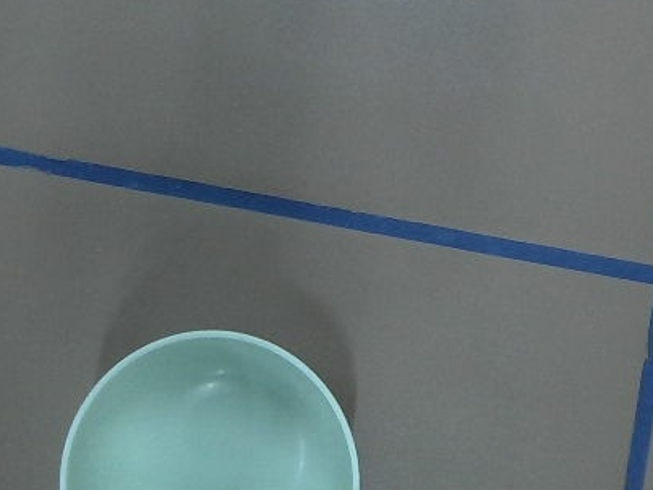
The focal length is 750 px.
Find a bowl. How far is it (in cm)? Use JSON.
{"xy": [211, 450], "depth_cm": 38.5}
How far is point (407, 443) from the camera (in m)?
0.393
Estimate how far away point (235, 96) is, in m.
0.405
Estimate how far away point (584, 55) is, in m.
0.406
